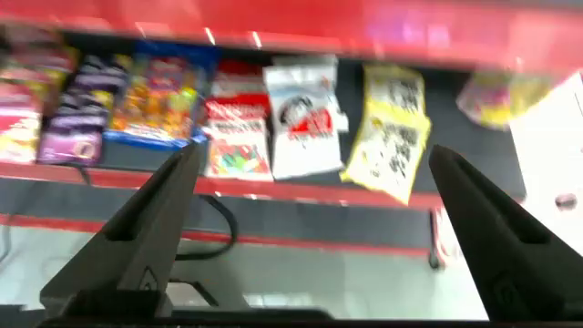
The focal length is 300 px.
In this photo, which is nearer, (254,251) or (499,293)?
(499,293)

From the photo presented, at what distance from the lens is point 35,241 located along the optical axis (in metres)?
0.973

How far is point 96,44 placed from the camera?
25.67 inches

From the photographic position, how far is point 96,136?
1.890 ft

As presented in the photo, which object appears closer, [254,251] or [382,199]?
[382,199]

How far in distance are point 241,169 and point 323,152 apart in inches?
6.26

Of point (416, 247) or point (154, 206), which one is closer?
point (154, 206)

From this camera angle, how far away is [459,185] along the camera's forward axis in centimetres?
10.4

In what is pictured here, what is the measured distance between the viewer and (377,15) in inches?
7.73

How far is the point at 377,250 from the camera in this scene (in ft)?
3.129

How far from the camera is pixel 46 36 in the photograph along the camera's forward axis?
646 mm

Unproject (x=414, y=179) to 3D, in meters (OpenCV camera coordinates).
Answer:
(0.249, 0.027, 0.598)

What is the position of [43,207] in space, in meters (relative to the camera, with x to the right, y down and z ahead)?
(-0.744, 0.126, 0.911)

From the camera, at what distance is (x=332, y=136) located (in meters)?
0.581

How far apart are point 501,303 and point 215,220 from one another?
2.944ft

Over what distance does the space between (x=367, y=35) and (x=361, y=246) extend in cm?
82.7

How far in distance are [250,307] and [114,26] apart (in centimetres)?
93.0

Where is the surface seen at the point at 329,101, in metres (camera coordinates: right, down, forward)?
(0.079, -0.125, 0.588)

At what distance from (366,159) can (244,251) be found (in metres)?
0.593

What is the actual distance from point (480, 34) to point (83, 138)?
25.24 inches

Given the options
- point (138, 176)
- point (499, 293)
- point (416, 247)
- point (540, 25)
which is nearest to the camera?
point (499, 293)

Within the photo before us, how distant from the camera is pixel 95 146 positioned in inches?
22.49

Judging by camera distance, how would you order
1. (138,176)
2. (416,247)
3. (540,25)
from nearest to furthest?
(540,25) → (138,176) → (416,247)
